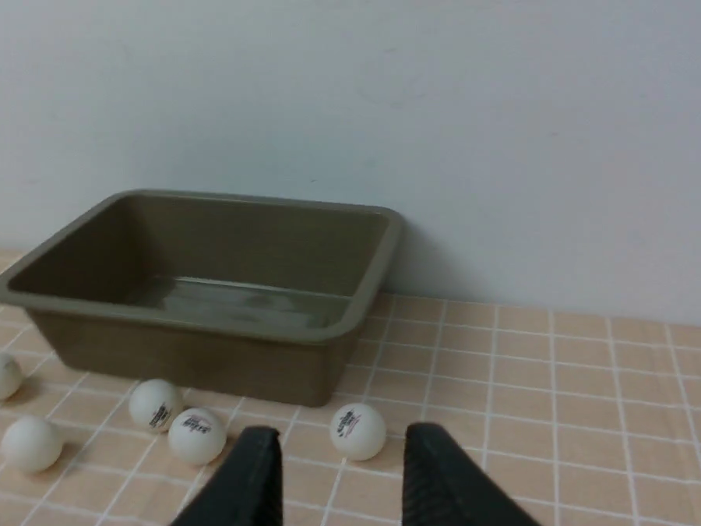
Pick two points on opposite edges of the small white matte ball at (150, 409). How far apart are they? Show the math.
Physical size ≈ 3.8 cm
Edge pixels: (139, 426), (169, 383)
Size in the image = √((169 - 139)² + (426 - 383)²) = 52 px
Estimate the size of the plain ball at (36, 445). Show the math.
Physical size ≈ 3.9 cm
Edge pixels: (6, 430), (57, 457)
Size in the image = √((57 - 6)² + (457 - 430)²) = 58 px
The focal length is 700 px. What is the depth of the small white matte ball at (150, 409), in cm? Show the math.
Depth = focal length · physical size / size in the image = 700 · 3.8 / 52 = 51.2 cm
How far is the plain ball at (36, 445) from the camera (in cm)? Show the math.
Depth = focal length · physical size / size in the image = 700 · 3.9 / 58 = 47.1 cm
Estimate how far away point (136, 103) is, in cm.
68.2
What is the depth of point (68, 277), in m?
0.64
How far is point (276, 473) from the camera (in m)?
0.11
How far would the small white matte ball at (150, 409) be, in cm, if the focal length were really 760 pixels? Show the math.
Depth = focal length · physical size / size in the image = 760 · 3.8 / 52 = 55.5 cm
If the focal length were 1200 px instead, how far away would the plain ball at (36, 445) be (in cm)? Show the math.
Depth = focal length · physical size / size in the image = 1200 · 3.9 / 58 = 80.7 cm
